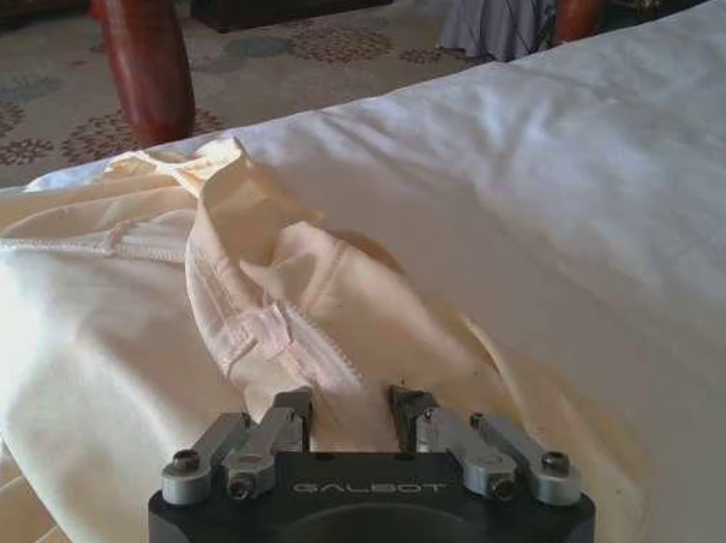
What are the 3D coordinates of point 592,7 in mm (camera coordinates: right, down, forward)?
(469, -543, 1166)

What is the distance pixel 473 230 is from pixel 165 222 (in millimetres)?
255

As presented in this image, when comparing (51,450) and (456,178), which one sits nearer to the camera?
(51,450)

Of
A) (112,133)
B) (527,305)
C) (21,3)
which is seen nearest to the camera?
(527,305)

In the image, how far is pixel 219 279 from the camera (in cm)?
26.1

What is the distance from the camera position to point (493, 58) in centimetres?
265.2

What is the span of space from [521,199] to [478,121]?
148 mm

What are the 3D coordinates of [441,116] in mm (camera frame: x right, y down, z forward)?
(87, -175, 629)

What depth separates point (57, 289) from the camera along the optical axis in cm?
27.8

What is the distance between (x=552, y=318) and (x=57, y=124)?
2.16 meters

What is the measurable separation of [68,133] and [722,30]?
1.97 m

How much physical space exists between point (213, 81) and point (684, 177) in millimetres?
2272

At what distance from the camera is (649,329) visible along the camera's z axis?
1.272ft

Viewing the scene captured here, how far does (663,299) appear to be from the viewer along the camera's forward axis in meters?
0.41

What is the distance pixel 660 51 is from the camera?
82.1 centimetres

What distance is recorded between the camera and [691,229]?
46.2 centimetres

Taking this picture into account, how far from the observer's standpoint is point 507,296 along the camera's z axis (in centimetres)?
41.1

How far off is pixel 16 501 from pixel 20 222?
22.9 centimetres

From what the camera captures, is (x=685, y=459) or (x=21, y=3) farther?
(x=21, y=3)

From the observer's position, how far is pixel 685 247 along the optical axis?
1.467ft

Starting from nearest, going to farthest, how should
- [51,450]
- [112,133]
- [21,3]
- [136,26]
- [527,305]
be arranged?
1. [51,450]
2. [527,305]
3. [136,26]
4. [112,133]
5. [21,3]

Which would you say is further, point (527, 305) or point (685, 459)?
point (527, 305)

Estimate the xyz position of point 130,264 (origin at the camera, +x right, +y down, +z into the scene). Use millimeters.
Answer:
(-129, -4, 299)
